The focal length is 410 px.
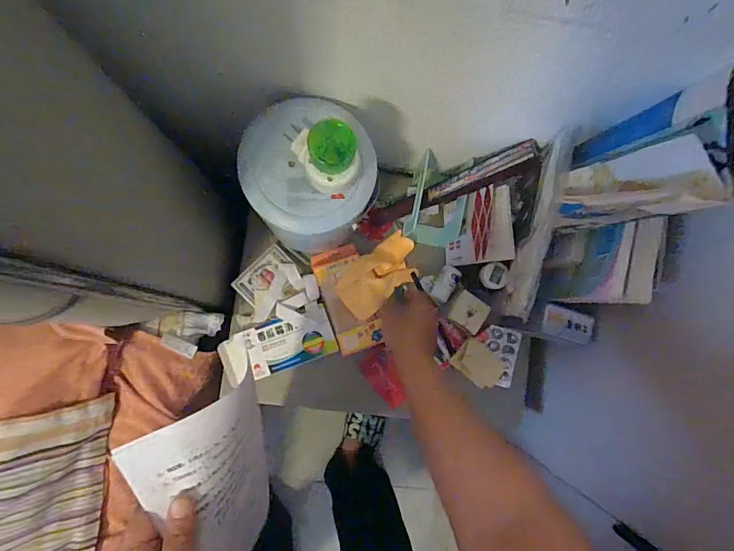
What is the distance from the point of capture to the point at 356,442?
1.04 meters

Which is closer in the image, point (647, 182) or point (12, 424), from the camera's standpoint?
point (647, 182)

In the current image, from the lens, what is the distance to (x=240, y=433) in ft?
1.15

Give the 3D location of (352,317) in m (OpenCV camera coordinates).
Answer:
(-0.021, 0.065, 0.638)

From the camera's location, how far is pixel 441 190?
0.59 metres

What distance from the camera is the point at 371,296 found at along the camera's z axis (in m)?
0.64

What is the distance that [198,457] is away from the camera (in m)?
0.32

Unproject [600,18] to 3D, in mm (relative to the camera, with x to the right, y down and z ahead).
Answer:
(268, -294, 466)

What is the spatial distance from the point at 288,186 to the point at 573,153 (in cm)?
35.5

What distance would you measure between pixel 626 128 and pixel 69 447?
727 millimetres

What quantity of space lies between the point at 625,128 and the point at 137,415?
26.63 inches

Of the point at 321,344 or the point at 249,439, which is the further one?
the point at 321,344

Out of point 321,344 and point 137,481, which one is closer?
point 137,481

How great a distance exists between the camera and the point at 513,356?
2.223 feet

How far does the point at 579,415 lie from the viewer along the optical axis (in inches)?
23.48

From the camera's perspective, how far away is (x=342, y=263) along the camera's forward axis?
25.23 inches

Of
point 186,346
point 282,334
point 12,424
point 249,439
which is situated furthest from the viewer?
point 282,334

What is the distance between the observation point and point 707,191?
1.094 ft

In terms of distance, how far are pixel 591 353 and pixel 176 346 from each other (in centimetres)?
57.5

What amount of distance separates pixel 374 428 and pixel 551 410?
51.9 cm

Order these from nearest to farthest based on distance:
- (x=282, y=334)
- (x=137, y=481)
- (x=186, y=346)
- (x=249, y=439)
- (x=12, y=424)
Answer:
(x=137, y=481)
(x=249, y=439)
(x=12, y=424)
(x=186, y=346)
(x=282, y=334)

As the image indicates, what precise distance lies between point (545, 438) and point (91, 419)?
2.079 feet

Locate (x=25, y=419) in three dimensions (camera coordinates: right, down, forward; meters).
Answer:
(-0.362, 0.153, 0.455)
